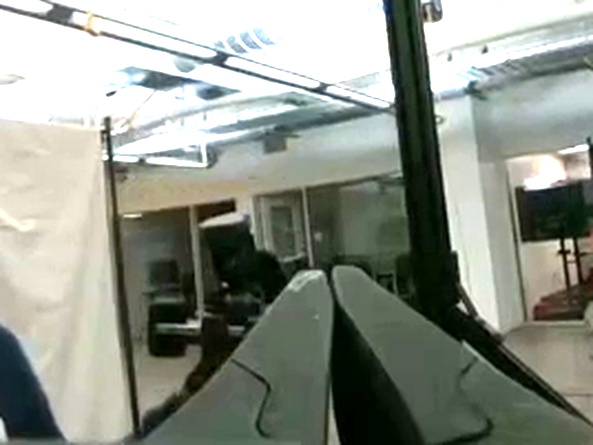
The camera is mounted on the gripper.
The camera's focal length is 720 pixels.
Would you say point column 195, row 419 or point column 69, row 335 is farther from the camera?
Point column 69, row 335 is farther.
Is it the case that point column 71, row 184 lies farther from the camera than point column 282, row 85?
no
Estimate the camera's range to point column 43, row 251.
Roughly 2.80 meters from the viewpoint.
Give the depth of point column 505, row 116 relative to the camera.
Roughly 5.11 meters from the viewpoint.
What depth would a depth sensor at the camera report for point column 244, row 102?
Depth: 5.09 meters.
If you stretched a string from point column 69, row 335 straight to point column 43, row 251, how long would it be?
Roughly 0.35 meters.
